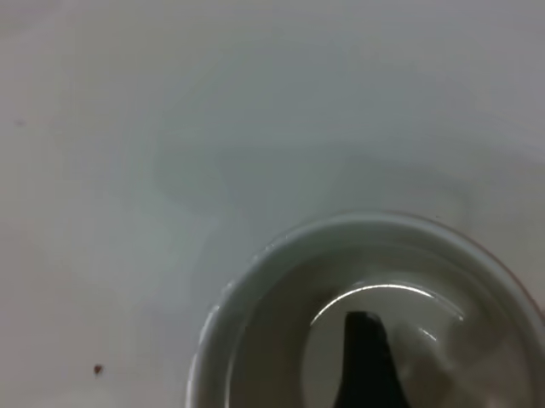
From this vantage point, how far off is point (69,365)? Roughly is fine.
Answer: Roughly 20 centimeters.
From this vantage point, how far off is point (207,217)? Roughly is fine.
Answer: Roughly 19 centimeters.
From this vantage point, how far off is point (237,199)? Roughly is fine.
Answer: Roughly 19 centimeters.
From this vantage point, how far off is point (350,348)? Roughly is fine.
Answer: Roughly 11 centimeters.
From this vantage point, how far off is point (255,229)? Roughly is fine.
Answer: Roughly 19 centimeters.
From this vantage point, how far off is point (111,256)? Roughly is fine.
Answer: Roughly 20 centimeters.
